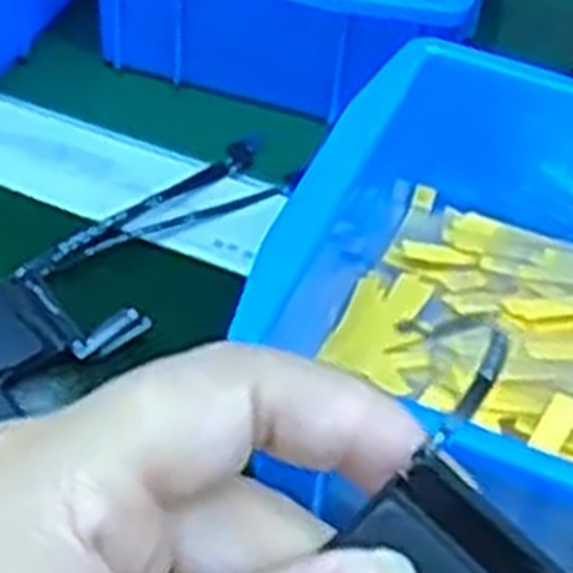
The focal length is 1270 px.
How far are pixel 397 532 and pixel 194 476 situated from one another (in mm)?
33

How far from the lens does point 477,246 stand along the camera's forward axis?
37.2 cm

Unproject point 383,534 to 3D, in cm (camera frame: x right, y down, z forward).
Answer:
(1.4, 3.7, 19.7)

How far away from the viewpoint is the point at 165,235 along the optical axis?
39.5 cm

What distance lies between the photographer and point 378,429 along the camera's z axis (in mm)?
195

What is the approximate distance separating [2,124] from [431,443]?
0.897 ft

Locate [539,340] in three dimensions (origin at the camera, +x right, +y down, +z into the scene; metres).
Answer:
(0.065, 0.014, 0.341)

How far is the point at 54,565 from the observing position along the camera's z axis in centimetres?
17.3

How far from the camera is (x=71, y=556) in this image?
174 mm

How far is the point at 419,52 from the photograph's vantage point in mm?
364

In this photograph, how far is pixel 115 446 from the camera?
180 millimetres

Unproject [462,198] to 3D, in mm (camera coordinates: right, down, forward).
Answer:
(54, -28, 400)

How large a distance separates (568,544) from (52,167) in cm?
21.2

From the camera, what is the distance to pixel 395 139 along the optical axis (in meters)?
0.352

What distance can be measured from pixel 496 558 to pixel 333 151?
0.503 ft

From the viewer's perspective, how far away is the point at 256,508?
0.201 m
